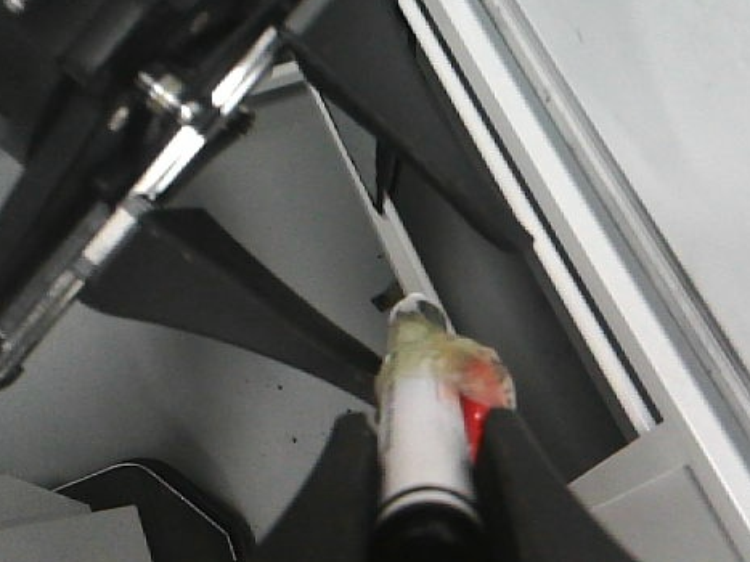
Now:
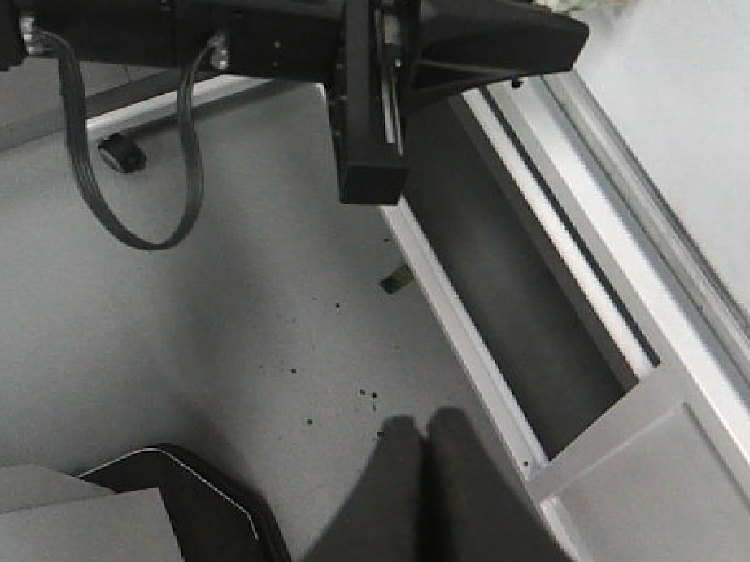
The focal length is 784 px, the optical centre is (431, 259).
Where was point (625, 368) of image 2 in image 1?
[624, 419]
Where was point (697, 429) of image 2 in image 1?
[698, 491]
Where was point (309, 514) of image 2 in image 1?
hidden
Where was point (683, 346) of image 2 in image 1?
[687, 406]
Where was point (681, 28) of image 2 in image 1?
[701, 82]
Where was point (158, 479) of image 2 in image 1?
[135, 496]
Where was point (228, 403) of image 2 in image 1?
[212, 418]
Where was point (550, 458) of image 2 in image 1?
hidden
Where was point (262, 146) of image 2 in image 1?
[258, 157]
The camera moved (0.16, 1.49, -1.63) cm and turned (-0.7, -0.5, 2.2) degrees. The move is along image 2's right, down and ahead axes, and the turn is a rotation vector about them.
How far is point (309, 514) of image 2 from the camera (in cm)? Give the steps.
In image 1: hidden, so can't triangulate
Depth ~ 110.6 cm
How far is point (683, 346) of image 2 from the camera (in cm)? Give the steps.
In image 1: (687, 406)
Lens distortion: small
Corrected for the turn = (687, 406) rotated by (0.7, 0.5, -2.2) degrees = (699, 386)
Disparity in y = 386 - 346 = 40 px
Pixels from centre = 386 - 259 = 127 px
Depth = (focal length * move down - pixels from centre * move ahead) / disparity = (784 * 1.49 - 127 * (-1.63)) / 40 = (1168.16 - (-207.01)) / 40 = 1375.17 / 40 = 34.4 cm
